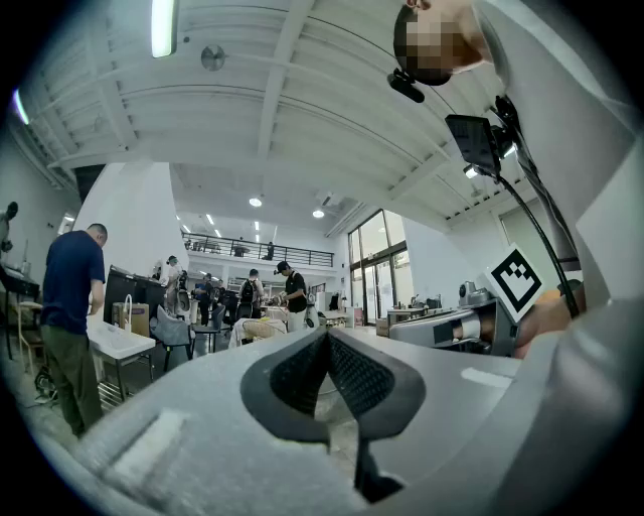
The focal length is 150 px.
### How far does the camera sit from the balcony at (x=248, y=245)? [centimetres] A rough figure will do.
689

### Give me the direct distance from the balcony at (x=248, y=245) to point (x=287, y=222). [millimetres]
2300

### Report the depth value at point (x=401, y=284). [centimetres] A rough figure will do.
440

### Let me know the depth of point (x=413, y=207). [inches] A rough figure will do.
92

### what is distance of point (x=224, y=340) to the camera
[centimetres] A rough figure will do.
280

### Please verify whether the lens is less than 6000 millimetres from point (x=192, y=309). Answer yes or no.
Yes

